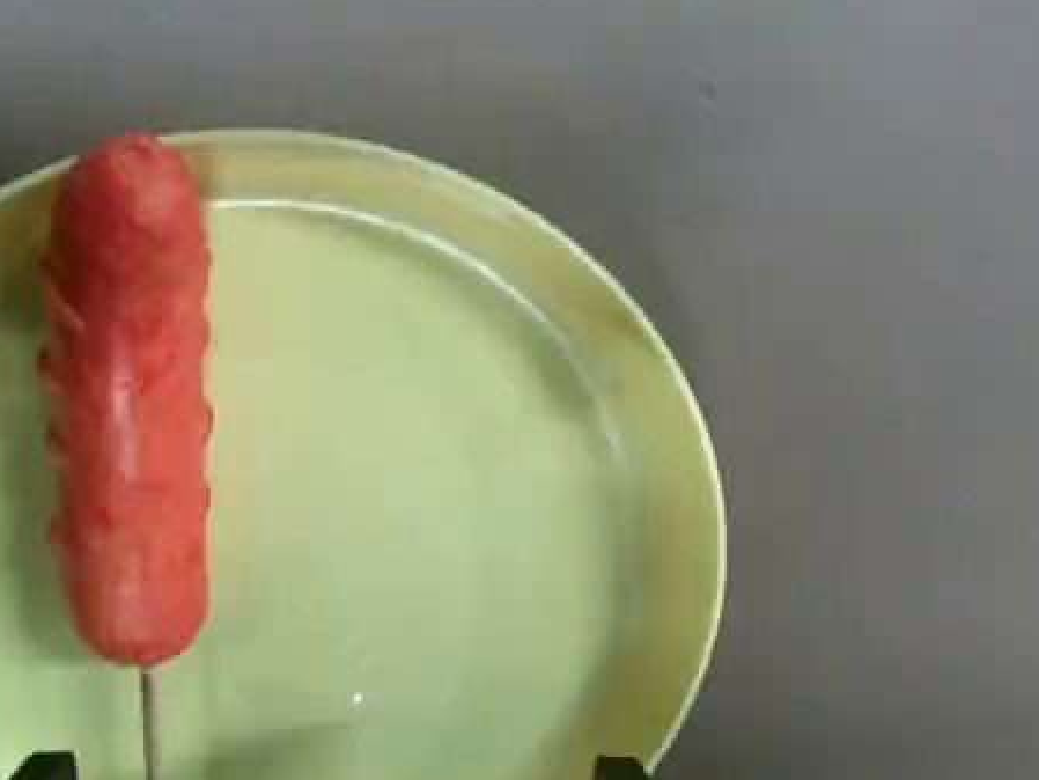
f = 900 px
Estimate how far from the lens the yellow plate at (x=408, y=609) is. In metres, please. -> roughly 0.20 metres
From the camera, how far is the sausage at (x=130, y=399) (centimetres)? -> roughly 14 centimetres
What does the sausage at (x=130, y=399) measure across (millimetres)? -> roughly 24 millimetres
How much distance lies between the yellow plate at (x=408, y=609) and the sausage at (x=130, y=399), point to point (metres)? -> roughly 0.08 metres
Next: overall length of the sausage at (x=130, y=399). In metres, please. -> roughly 0.08 metres
